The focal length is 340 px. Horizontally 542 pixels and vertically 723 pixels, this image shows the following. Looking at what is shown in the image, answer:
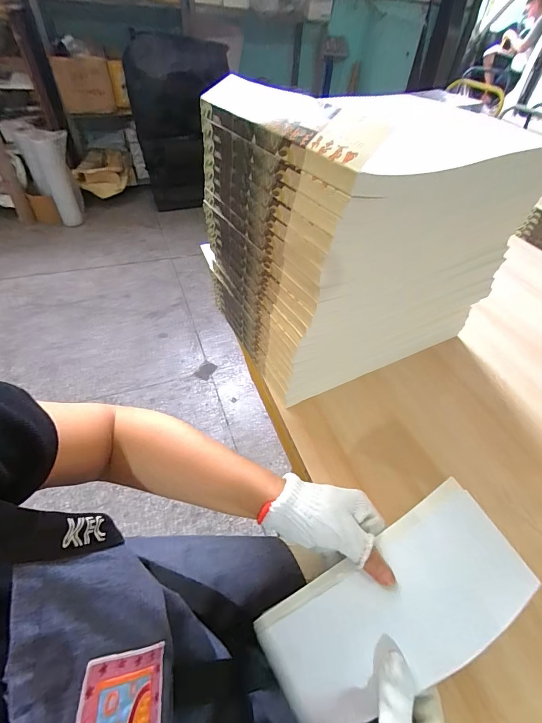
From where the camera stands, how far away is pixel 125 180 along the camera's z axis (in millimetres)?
2277

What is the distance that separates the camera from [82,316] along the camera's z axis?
174.9 cm

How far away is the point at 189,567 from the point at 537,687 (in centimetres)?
40.3

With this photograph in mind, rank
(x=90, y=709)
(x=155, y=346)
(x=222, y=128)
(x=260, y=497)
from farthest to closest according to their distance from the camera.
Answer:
(x=155, y=346) > (x=222, y=128) > (x=260, y=497) > (x=90, y=709)

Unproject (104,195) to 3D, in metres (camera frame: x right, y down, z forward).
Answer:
(-1.114, -1.118, 2.369)

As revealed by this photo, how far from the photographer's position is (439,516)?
0.32m

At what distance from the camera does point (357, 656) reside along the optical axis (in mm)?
294

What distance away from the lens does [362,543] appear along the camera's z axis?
0.991ft

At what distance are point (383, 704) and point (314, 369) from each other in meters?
0.33

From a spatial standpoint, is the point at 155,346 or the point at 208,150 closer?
the point at 208,150

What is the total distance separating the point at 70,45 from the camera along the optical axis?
185.1cm

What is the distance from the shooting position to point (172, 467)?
35.0 centimetres

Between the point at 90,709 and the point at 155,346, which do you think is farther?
the point at 155,346

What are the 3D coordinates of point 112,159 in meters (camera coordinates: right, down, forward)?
(-1.005, -1.291, 2.248)

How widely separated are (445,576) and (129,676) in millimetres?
257

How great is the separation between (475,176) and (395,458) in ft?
1.12

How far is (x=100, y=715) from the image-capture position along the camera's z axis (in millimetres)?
218

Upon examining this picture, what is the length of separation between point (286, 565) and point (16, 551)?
1.253 ft

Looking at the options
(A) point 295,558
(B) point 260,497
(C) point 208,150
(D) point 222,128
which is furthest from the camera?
(A) point 295,558

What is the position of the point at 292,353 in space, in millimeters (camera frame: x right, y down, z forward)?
(26, -10, 406)

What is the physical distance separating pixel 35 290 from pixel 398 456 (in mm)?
2011

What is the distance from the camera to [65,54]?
73.22 inches

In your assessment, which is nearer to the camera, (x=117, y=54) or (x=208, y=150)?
(x=208, y=150)
